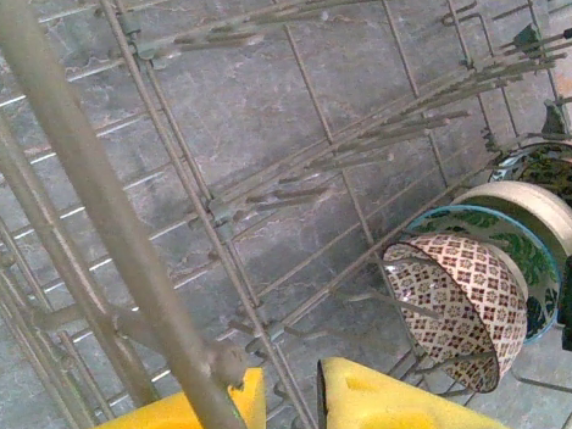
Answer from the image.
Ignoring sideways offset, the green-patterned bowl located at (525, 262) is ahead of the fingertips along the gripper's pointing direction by 0.195 m.
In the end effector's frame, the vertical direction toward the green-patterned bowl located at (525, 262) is down.
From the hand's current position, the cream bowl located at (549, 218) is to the right.
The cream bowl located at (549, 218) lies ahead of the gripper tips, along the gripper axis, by 0.222 m.
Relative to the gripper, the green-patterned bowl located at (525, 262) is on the right.
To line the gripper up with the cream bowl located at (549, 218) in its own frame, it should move 0.170 m to the right and 0.076 m down.
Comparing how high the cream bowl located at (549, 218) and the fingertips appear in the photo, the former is higher.
